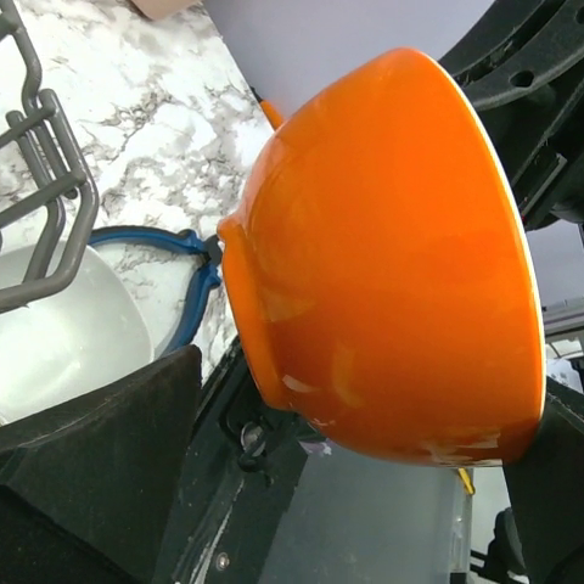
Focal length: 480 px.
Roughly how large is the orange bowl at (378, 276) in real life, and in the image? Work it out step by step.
Physical size ≈ 8.8 cm
Opposite edges: (331, 86), (426, 463)
Size in the image = √((426 - 331)² + (463 - 86)²) = 389 px
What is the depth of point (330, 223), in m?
0.090
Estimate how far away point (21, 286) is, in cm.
14.0
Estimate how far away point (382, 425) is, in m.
0.103
